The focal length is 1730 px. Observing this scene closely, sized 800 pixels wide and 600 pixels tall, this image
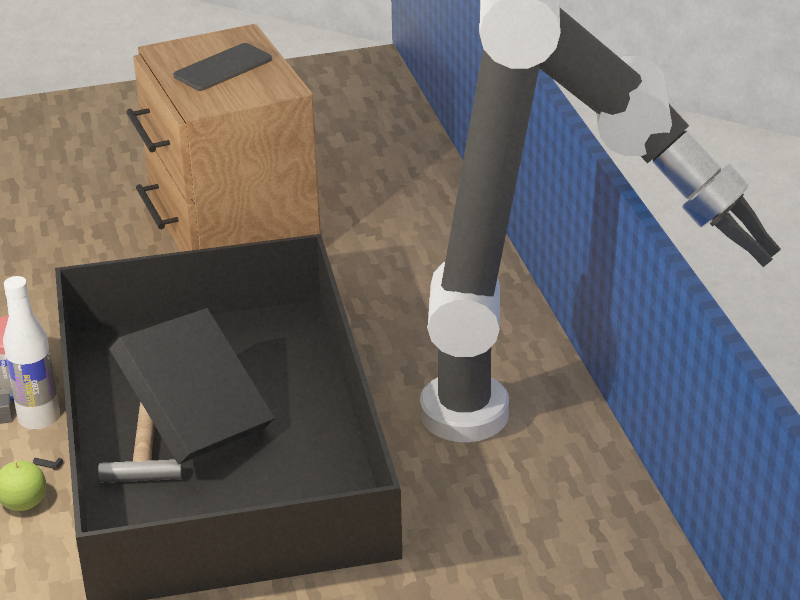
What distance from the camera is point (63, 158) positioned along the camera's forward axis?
3.08 m

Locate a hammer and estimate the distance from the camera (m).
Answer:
(141, 459), 2.349 m

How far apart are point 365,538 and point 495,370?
0.45 m

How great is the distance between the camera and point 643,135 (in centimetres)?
225.1

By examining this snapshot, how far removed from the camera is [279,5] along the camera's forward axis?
524.1 centimetres

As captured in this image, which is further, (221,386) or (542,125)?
(542,125)

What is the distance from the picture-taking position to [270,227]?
2745 millimetres

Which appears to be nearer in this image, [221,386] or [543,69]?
[543,69]

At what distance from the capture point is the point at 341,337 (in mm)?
2490

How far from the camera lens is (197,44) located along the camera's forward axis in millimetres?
2796

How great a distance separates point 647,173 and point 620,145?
2.25m

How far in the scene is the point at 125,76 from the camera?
498.2cm

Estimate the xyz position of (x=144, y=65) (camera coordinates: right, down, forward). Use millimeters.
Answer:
(-406, -373, 2757)

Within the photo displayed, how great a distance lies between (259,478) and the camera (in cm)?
235.1

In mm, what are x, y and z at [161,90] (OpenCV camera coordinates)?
(-370, -325, 2687)

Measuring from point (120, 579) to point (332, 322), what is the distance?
1.930 feet

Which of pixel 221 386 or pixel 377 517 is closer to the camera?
pixel 377 517

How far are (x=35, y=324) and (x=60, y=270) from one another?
0.21 m

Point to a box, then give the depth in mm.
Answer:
(191,384), 2364 mm
